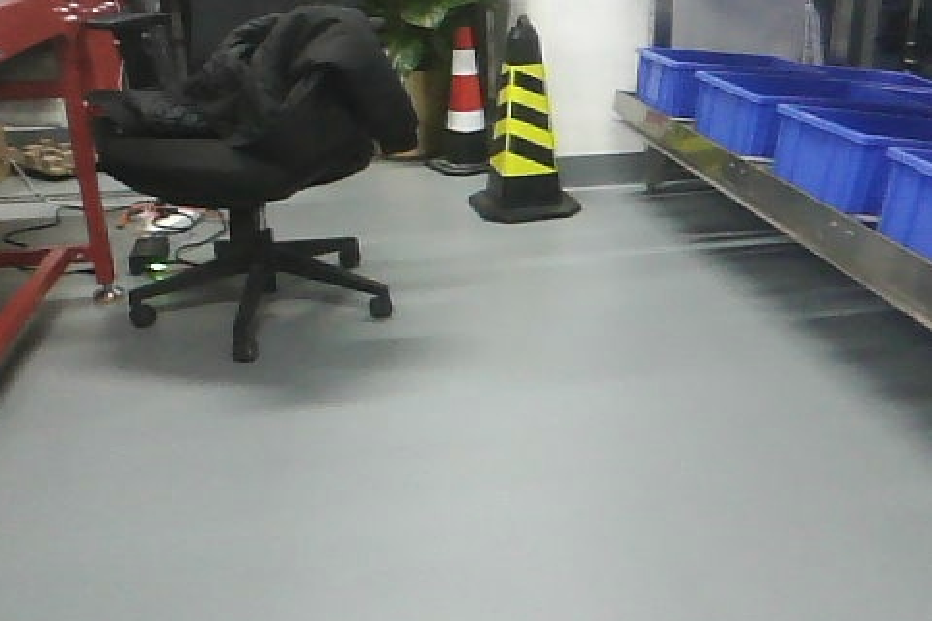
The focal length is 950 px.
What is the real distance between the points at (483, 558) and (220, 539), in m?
0.433
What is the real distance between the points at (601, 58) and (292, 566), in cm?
215.5
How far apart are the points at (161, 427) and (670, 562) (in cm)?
103.2
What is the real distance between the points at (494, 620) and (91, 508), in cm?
75.8
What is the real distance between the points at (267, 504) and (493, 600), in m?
0.473
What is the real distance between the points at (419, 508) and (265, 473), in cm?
30.7
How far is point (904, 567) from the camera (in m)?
1.424
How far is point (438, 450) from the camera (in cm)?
183.6
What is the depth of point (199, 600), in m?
1.442
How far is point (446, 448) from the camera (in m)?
1.829
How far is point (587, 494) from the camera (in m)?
1.664
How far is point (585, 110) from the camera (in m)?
3.258
